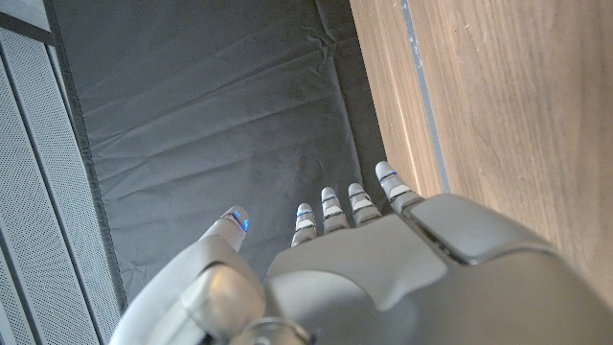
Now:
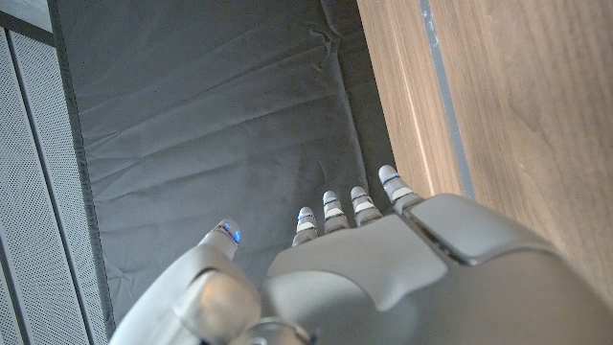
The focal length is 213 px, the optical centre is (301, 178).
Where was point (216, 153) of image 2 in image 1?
[221, 152]
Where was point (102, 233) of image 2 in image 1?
[112, 229]
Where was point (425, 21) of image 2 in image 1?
[411, 45]
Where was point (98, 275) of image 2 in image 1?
[110, 268]
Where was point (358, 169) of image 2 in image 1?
[354, 165]
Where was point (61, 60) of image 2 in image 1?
[61, 62]
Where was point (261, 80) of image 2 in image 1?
[262, 83]
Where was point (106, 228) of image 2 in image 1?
[116, 225]
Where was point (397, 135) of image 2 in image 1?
[388, 135]
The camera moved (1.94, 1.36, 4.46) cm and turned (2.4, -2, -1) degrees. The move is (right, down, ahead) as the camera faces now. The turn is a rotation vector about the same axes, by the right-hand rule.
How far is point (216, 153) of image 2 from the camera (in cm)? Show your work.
In image 1: (221, 152)
Lens distortion: small
With the camera's turn undone = (221, 152) rotated by (-2.4, 2, 1) degrees = (230, 160)
Parallax in x = 230 - 216 = 14 px
Pixels from centre = 230 - 301 = -71 px
Depth = (focal length * move right - pixels from centre * move ahead) / parallax = (213 * 1.94 - (-71) * 4.46) / 14 = (413.22 - (-316.66)) / 14 = 729.88 / 14 = 52.1 cm
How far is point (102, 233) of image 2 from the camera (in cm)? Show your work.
In image 1: (112, 229)
Lens distortion: small
With the camera's turn undone = (112, 229) rotated by (-2.4, 2, 1) degrees = (122, 234)
Parallax in x = 122 - 102 = 20 px
Pixels from centre = 122 - 301 = -179 px
Depth = (focal length * move right - pixels from centre * move ahead) / parallax = (213 * 1.94 - (-179) * 4.46) / 20 = (413.22 - (-798.34)) / 20 = 1211.56 / 20 = 60.6 cm
